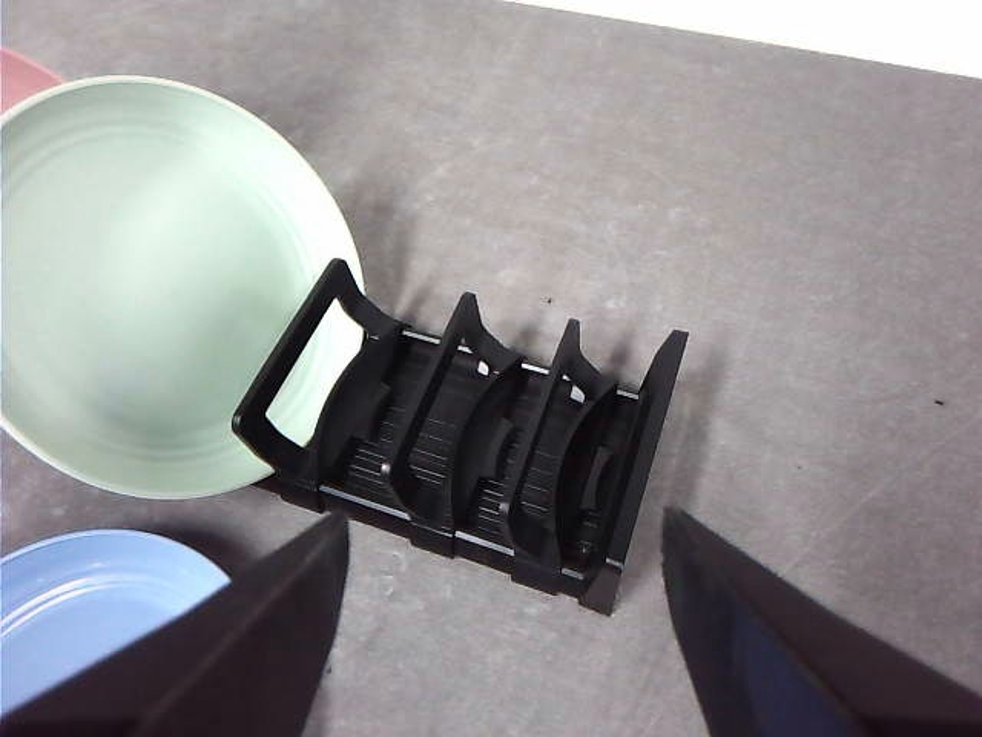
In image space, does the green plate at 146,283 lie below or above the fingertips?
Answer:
Above.
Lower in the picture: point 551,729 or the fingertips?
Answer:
Point 551,729.
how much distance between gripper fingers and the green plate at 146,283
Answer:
Roughly 11.5 in.
